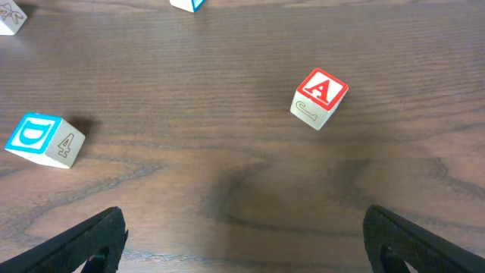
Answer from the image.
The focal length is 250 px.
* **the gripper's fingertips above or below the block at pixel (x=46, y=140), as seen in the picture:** Below.
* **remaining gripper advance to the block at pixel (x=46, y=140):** 3.1 inches.
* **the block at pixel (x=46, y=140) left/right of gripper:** Left.
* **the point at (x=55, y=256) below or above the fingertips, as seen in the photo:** Below.
